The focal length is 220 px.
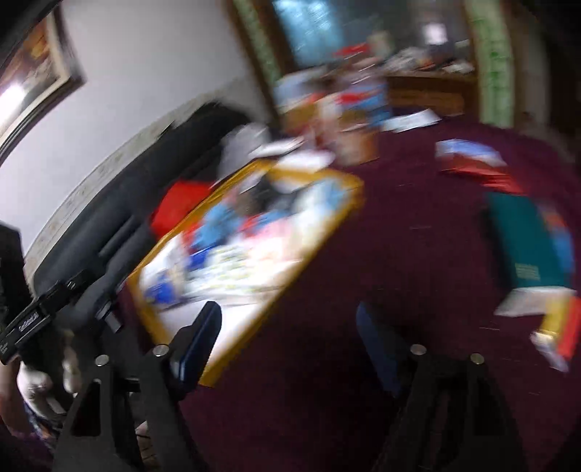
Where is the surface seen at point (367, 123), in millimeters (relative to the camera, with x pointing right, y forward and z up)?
(137, 335, 212)

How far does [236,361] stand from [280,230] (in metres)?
0.163

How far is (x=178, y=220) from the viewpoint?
0.812 metres

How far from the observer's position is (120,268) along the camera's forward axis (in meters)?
0.871

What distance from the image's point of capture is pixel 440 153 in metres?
0.350

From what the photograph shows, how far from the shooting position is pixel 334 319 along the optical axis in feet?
0.707

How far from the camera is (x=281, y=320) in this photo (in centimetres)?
23.3

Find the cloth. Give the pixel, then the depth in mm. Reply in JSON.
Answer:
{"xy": [399, 236], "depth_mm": 258}

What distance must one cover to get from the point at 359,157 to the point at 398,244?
0.671 ft

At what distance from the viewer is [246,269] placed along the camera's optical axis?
258 millimetres

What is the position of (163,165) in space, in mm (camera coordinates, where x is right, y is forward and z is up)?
(-712, 1060, 447)

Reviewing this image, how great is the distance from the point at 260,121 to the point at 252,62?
21.05 inches

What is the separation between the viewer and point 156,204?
40.30 inches

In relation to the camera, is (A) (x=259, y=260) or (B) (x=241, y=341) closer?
(B) (x=241, y=341)

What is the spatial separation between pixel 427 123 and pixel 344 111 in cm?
29.5

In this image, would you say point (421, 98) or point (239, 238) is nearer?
point (239, 238)

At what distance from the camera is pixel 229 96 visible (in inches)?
56.42

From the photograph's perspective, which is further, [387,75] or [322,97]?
[387,75]

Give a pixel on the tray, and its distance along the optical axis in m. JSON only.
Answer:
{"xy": [291, 276], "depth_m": 0.224}
